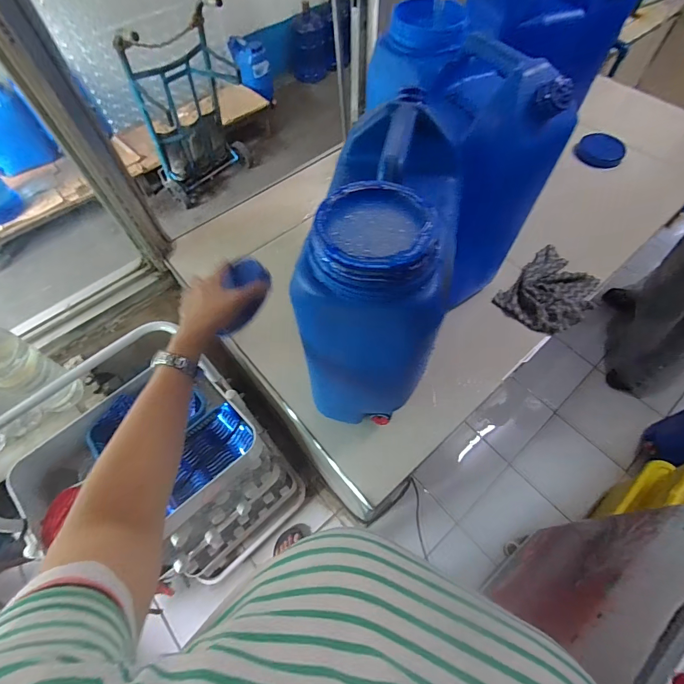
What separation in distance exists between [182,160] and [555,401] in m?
2.675

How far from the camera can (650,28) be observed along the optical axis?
1558 millimetres

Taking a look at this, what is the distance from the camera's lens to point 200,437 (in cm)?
77.5

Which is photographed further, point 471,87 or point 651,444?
point 651,444

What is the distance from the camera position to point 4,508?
70.1cm

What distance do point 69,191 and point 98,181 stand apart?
6.513ft

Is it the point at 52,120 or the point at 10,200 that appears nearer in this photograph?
the point at 52,120

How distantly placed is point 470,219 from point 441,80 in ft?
0.682

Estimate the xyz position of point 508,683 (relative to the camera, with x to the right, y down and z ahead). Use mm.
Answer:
(91, 187, 201)

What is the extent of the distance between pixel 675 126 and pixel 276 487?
1692 mm

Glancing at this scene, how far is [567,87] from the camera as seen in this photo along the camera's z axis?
44.4cm

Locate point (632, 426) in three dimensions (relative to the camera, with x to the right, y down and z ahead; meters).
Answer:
(1.287, 0.376, 1.623)

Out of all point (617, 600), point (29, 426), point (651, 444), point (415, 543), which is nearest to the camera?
point (617, 600)

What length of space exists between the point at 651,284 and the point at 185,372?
6.614 feet

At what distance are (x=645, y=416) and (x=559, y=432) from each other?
39.0 centimetres

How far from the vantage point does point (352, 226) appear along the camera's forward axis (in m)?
0.332

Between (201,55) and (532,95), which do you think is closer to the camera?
(532,95)

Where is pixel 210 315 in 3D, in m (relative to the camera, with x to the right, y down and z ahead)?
(-0.159, -0.032, 0.445)

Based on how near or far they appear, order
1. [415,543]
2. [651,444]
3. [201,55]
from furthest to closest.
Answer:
1. [201,55]
2. [651,444]
3. [415,543]

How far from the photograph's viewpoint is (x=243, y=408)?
798 mm

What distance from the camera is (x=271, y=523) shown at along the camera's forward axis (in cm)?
125.3

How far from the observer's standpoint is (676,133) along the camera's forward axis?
1.147 meters

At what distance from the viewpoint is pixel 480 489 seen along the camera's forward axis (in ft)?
4.752
